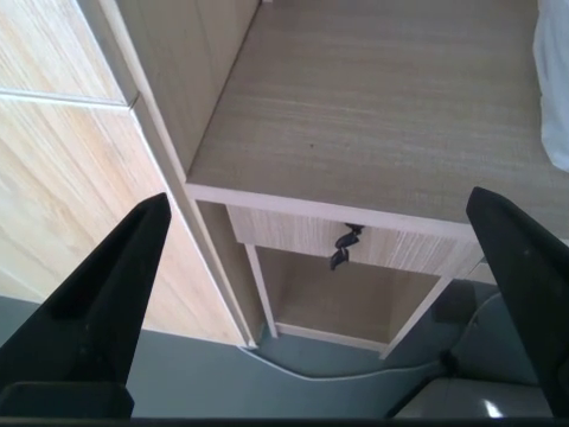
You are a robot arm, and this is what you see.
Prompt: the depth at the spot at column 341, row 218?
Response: 387 mm

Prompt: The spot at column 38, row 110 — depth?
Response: 313 mm

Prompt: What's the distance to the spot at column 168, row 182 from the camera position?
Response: 374 mm

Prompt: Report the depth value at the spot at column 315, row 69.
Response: 462 mm

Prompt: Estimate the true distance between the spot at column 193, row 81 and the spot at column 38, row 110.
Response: 137 mm

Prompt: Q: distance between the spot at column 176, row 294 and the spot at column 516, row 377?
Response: 833 mm

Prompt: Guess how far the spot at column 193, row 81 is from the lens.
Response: 376 mm

